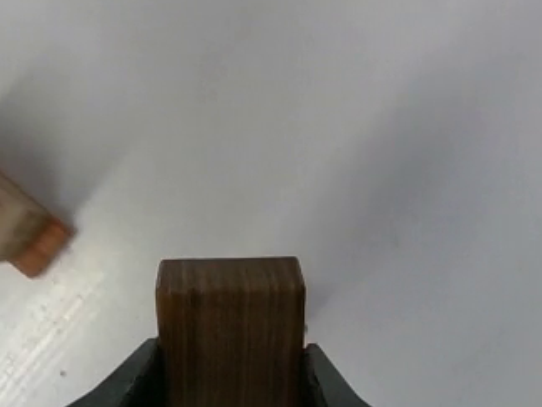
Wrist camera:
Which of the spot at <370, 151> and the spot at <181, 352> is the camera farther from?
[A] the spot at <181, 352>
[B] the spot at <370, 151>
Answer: [B] the spot at <370, 151>
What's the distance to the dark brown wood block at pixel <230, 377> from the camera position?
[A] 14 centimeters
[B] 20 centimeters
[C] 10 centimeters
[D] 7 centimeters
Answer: [A] 14 centimeters
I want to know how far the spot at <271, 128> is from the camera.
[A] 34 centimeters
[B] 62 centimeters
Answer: [A] 34 centimeters
